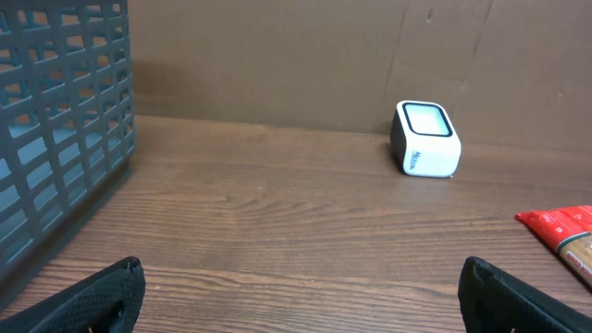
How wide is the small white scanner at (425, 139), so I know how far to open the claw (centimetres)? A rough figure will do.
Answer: Best guess: 11 cm.
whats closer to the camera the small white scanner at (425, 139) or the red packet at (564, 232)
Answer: Going with the red packet.
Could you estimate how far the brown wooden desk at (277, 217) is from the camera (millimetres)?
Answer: Depth: 370 mm.
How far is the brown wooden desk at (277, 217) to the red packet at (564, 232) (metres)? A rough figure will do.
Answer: Estimated: 0.34 m.
